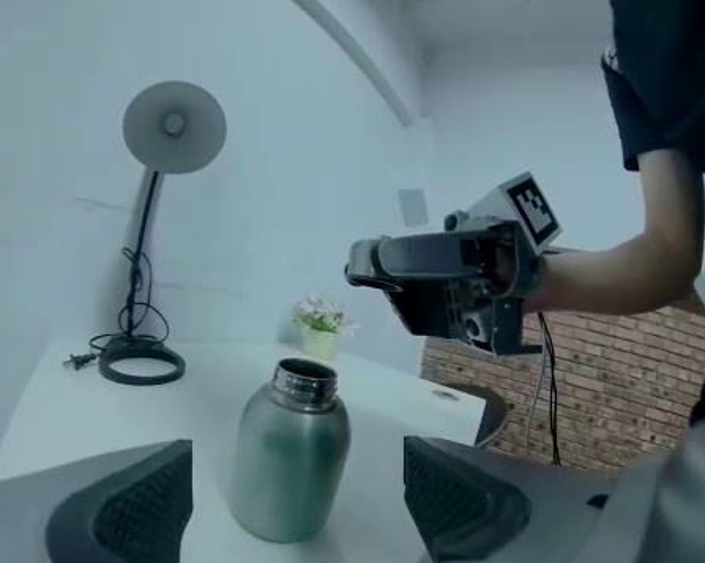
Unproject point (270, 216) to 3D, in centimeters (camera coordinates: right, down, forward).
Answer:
(-24.4, -20.5, 70.2)

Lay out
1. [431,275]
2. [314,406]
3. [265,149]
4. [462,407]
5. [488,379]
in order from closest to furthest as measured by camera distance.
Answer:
[314,406]
[431,275]
[462,407]
[265,149]
[488,379]

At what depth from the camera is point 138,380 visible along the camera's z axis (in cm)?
22.6

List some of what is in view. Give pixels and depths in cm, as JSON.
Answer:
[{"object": "bottle", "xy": [290, 454], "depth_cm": 10.0}]

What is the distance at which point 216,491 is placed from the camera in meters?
0.121

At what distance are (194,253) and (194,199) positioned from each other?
0.136 meters

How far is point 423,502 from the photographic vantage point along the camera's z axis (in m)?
0.059

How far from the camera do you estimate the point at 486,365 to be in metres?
1.311

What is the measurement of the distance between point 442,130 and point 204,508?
207.0 centimetres

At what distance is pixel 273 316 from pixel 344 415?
65.0cm

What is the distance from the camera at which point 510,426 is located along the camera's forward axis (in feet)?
3.749

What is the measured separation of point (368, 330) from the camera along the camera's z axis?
1.243 m

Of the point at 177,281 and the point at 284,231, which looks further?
the point at 284,231

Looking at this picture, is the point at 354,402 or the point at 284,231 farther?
the point at 284,231

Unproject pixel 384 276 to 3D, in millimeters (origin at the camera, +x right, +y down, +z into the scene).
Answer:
(25, -4, 192)

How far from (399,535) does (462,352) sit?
1.440 metres

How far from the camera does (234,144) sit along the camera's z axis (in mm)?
583

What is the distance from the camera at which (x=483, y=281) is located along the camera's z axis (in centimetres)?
19.1
